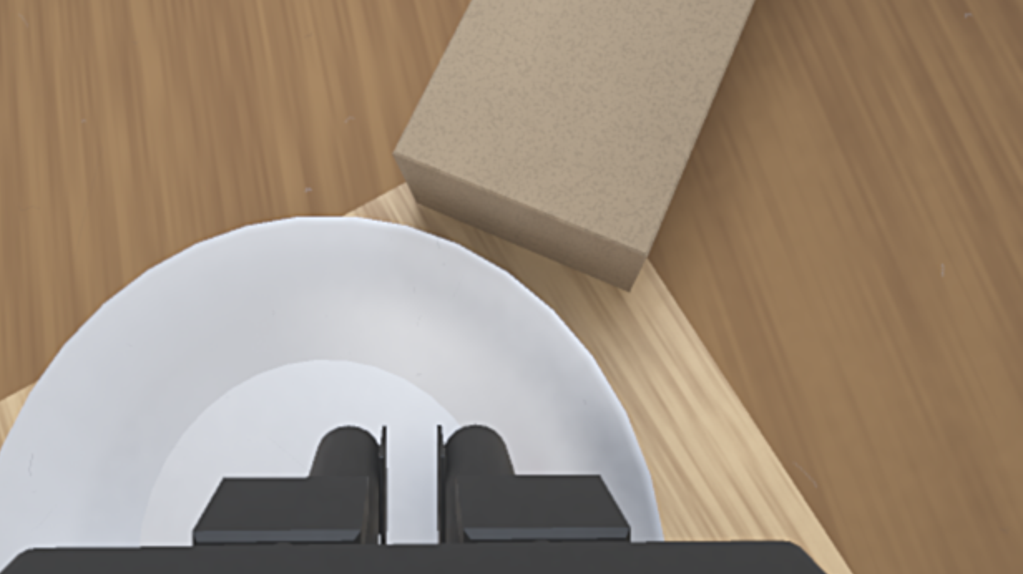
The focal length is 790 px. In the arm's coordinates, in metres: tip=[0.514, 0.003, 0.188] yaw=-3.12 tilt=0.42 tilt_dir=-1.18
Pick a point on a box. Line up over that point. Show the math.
Box: pixel (616, 7)
Going straight down, the gripper lands at: (458, 473)
Error right in the picture ≈ 0.056 m
Error up in the picture ≈ 0.134 m
Picture right, in the arm's axes = (cos(yaw), sin(yaw)) = (cos(-3.12), sin(-3.12)) = (-1.000, -0.022)
Picture up, in the arm's axes = (-sin(yaw), cos(yaw)) = (0.022, -1.000)
Move = error right × picture right + error up × picture up = 0.056 × (-1.000, -0.022) + 0.134 × (0.022, -1.000) = (-0.053, -0.135) m
New position = tip + move = (0.514, 0.003) + (-0.053, -0.135) = (0.461, -0.132) m
Length of the move = √((-0.053)² + (-0.135)²) = 0.145 m
Already lined up (within 0.02 m)? 0.145 ≥ 0.02, so no
